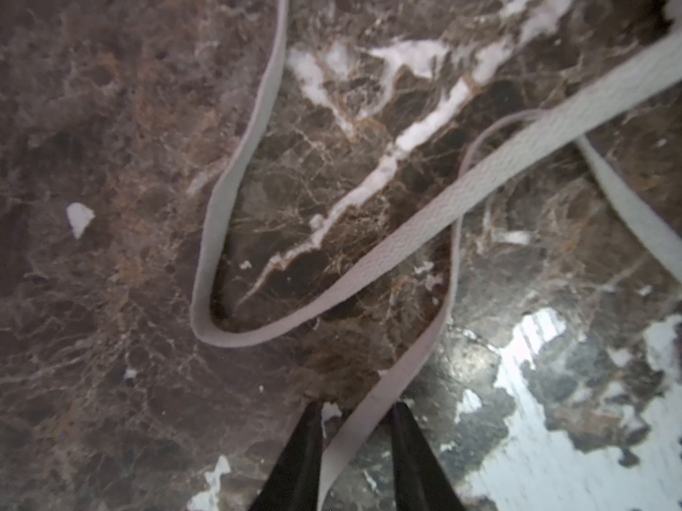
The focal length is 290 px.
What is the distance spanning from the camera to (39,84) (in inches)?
3.59

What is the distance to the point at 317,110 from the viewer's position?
8.3 centimetres

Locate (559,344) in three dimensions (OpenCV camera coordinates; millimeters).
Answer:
(69, 26, 87)

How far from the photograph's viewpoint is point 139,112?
0.292 feet

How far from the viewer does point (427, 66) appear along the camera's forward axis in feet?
0.256

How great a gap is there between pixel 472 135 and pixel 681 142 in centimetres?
5.6

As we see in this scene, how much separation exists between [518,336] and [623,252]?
1.46 inches

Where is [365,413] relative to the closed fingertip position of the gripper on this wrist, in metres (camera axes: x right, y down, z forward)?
(0.004, -0.001, 0.002)

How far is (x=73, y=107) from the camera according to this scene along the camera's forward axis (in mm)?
91

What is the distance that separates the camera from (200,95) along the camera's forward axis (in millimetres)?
86

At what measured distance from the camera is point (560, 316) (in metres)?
0.085

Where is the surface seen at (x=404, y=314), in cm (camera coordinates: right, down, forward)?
(2.0, 1.7, 9.0)

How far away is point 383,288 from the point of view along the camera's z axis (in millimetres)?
90

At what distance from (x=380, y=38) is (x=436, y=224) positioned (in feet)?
0.164

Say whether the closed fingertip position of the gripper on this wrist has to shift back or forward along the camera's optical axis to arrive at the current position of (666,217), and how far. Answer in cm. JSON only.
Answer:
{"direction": "back", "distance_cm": 1.7}

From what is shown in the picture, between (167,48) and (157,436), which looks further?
(157,436)

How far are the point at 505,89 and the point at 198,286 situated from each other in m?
0.107

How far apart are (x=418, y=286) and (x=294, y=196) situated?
0.151 ft

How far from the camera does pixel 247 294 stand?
9.5 centimetres

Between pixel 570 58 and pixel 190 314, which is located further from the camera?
pixel 190 314

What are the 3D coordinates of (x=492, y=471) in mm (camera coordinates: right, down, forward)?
(53, 70, 96)

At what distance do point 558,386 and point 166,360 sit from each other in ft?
0.430

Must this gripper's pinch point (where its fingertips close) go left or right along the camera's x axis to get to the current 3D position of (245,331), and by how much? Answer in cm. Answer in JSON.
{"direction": "left", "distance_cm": 3.5}

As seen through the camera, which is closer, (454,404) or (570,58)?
(570,58)

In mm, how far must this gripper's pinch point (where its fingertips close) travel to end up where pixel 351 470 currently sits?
22
